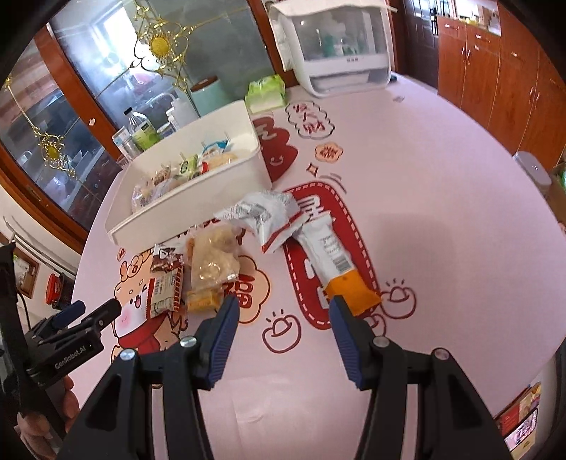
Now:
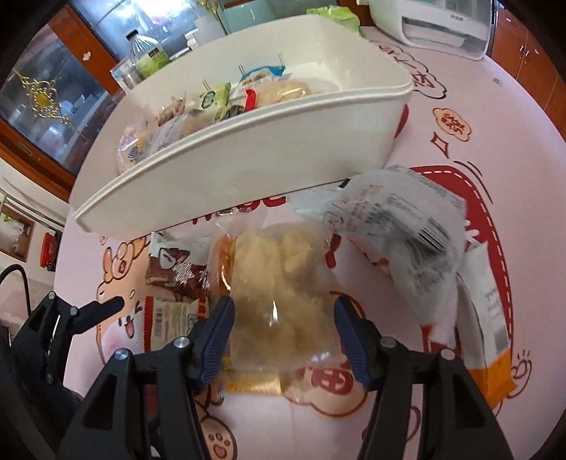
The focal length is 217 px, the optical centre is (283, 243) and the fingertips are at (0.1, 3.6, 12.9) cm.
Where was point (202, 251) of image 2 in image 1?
[181, 246]
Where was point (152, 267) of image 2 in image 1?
[154, 260]
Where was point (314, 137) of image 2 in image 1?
[223, 185]
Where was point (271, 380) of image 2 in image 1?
[208, 295]
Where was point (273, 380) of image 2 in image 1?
[209, 295]
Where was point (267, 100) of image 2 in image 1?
[213, 167]
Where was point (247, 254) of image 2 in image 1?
[199, 242]
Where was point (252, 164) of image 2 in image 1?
[200, 201]
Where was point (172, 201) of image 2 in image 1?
[166, 223]
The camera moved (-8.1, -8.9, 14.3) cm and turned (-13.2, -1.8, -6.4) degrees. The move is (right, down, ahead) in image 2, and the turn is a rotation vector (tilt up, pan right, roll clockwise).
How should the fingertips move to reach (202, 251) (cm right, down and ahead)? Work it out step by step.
Same point in image 1: (181, 246)
Lens distortion: small
With the camera's turn undone = (181, 246) rotated by (13.2, 1.8, 6.4) degrees = (189, 184)
Parallax in y = 184 - 251 = -67 px
Pixels from centre = 184 - 243 = -59 px
Depth = (focal length * move down - pixels from centre * move ahead) / parallax = (217 * (-8.9) - (-59) * 14.3) / (-67) = (-1931.3 - (-843.7)) / (-67) = -1087.6 / (-67) = 16.2 cm
Right of the camera: about -6.4 cm
Down from the camera: about 0.6 cm
Offset = (right, down, depth) - fingertips = (-6.4, 0.6, 16.2) - (0.1, 3.6, 12.9) = (-6.5, -3.0, 3.3) cm
Between the fingers? no
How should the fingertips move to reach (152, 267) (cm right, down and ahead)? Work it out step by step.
Same point in image 1: (154, 260)
Lens distortion: large, but it has little effect on this depth
With the camera's turn undone = (154, 260) rotated by (13.2, 1.8, 6.4) degrees = (163, 196)
Parallax in y = 196 - 267 = -71 px
Pixels from centre = 196 - 243 = -47 px
Depth = (focal length * move down - pixels from centre * move ahead) / parallax = (217 * (-8.9) - (-47) * 14.3) / (-71) = (-1931.3 - (-672.1)) / (-71) = -1259.2 / (-71) = 17.7 cm
Right of the camera: about -12.5 cm
Down from the camera: about 2.2 cm
Offset = (right, down, depth) - fingertips = (-12.5, 2.2, 17.7) - (0.1, 3.6, 12.9) = (-12.6, -1.4, 4.8) cm
Between the fingers? no
